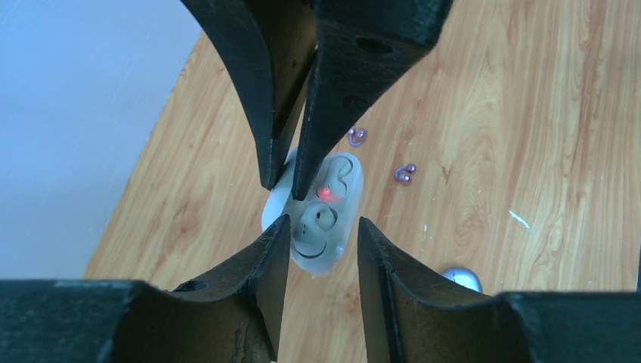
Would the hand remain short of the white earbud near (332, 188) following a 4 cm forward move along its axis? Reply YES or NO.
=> NO
